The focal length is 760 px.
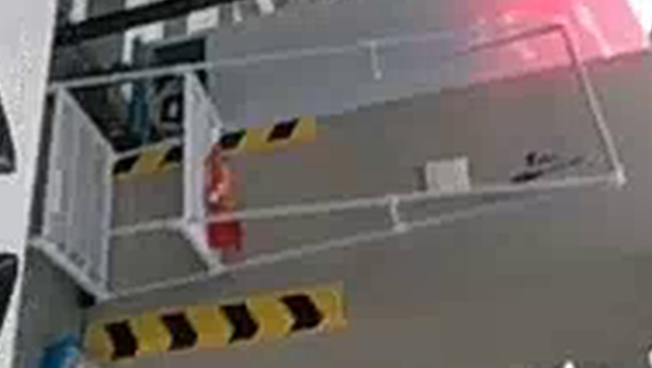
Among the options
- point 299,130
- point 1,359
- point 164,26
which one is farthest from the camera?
point 164,26

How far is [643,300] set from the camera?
2278 mm

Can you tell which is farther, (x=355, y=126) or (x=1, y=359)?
(x=355, y=126)

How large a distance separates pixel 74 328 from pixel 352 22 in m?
1.410

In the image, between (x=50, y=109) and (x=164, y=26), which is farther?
(x=164, y=26)

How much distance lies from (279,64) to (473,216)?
910 mm

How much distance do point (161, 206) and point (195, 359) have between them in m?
0.506

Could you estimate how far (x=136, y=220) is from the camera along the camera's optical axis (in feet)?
7.976

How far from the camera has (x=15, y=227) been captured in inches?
20.07

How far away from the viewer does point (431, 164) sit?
230.3 cm

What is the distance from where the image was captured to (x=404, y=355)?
2.453m

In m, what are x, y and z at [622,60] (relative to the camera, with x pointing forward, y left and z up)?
(2.353, -0.888, 0.370)

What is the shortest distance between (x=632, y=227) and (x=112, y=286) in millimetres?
1514

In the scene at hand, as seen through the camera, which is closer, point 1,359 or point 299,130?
point 1,359

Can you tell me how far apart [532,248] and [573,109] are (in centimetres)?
48.4

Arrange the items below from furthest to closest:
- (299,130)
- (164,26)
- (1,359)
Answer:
1. (164,26)
2. (299,130)
3. (1,359)

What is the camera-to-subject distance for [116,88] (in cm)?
281.6

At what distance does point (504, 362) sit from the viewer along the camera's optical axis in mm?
2603

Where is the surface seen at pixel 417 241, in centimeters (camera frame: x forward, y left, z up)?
(218.3, -25.7, -16.6)

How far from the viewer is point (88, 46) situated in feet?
8.634

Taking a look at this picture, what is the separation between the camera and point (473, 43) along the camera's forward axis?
2.525m

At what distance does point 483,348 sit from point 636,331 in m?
0.491

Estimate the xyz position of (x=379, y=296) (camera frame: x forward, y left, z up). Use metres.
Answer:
(2.133, -0.146, -0.319)
